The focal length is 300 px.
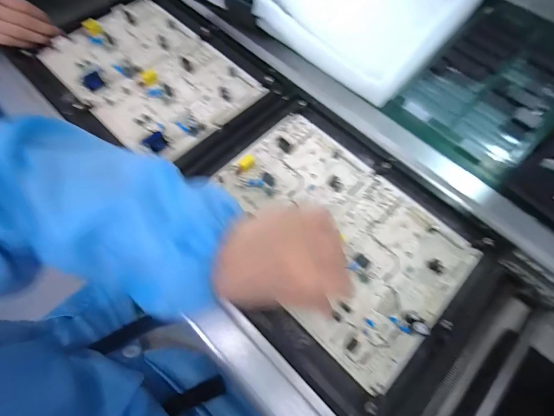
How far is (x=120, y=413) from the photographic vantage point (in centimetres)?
25.9

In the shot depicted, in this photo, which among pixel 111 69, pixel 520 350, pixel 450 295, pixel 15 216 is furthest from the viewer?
pixel 111 69

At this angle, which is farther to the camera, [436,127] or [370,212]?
[436,127]

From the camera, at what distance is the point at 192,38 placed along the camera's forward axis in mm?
478

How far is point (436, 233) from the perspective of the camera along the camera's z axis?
35.4 centimetres

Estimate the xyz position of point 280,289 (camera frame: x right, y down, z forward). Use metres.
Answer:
(0.003, 0.060, 0.221)

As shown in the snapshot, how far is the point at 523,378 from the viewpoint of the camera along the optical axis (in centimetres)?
37.8

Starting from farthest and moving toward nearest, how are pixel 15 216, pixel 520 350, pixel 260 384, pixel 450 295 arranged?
pixel 520 350 > pixel 450 295 > pixel 260 384 > pixel 15 216

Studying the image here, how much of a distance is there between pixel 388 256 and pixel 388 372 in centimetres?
11.7

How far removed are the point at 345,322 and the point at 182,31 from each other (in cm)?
48.7

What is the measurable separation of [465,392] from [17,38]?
0.759 m

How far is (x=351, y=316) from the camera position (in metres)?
0.312

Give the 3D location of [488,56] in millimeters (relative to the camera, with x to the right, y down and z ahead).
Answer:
(292, -208, 413)

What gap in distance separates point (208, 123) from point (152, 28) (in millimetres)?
220

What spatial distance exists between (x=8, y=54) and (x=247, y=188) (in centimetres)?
40.7

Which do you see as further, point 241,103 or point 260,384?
point 241,103

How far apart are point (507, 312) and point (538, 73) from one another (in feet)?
1.064

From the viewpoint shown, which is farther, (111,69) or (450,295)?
(111,69)

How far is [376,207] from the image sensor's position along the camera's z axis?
0.365m

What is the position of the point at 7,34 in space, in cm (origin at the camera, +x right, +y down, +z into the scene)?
(-37.6, -24.2, 41.8)

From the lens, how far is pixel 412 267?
0.334 m

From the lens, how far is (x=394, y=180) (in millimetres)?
378

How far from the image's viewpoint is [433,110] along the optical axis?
1.321ft
